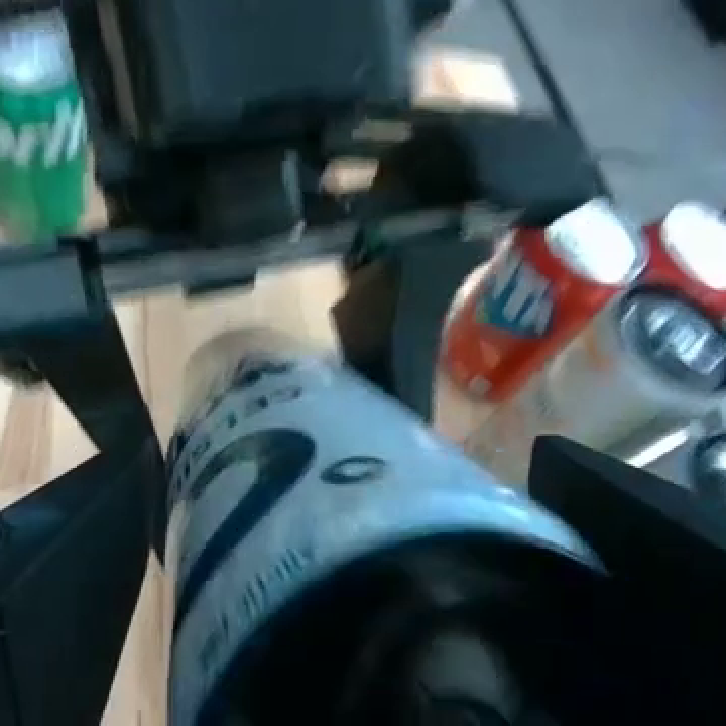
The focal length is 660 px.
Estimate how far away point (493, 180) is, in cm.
15.5
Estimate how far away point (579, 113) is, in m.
2.319
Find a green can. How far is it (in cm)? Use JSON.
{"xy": [23, 81], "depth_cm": 35.6}
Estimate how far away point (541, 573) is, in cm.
7.0
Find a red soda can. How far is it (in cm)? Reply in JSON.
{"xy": [565, 265], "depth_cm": 31.4}
